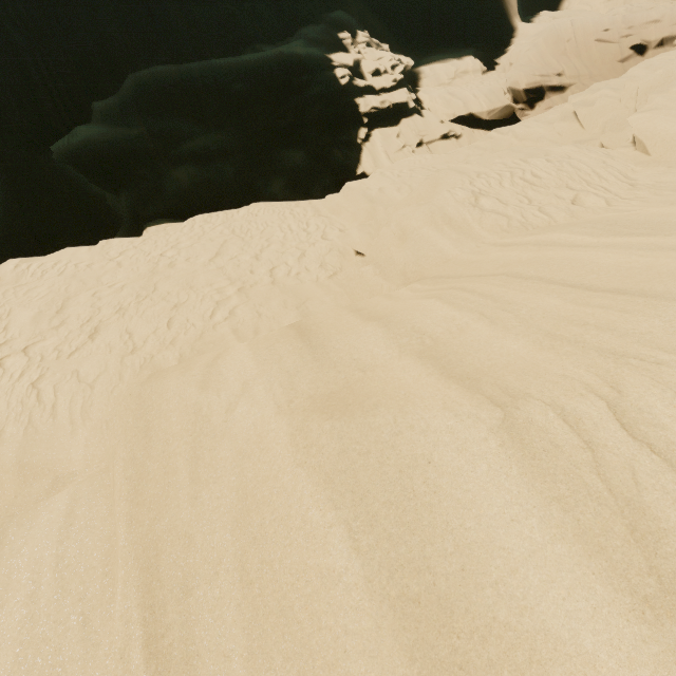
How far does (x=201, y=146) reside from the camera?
1599 cm

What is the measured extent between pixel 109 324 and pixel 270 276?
366 centimetres

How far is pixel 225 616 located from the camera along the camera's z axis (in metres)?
1.92

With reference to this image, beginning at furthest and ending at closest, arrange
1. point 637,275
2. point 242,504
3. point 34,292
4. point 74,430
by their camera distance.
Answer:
point 34,292 → point 74,430 → point 637,275 → point 242,504

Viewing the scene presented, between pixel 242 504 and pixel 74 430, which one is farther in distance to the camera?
pixel 74 430

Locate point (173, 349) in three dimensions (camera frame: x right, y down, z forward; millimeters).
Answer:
(-2868, 194, 5902)

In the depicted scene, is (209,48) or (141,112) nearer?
(141,112)

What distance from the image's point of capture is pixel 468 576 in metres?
1.48

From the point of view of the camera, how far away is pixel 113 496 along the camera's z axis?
9.14 feet

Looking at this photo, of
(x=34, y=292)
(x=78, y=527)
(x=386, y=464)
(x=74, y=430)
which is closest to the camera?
(x=386, y=464)

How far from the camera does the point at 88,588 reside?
2.47 metres

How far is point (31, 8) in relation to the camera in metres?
14.7

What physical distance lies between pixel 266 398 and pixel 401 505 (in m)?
1.32

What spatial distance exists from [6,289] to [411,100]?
2012 centimetres

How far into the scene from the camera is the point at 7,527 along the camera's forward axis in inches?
109

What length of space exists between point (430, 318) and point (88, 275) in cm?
974

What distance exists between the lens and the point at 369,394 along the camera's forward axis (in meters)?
2.27

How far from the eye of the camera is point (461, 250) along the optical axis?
5371 mm

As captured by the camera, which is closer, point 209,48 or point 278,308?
point 278,308

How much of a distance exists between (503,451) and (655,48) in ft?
103

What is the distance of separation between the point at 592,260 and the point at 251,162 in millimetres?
17424

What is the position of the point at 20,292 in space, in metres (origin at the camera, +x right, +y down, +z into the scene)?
(-7.80, -1.13, 8.30)

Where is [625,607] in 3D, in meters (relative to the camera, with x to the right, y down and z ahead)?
(1.13, 1.06, 1.33)
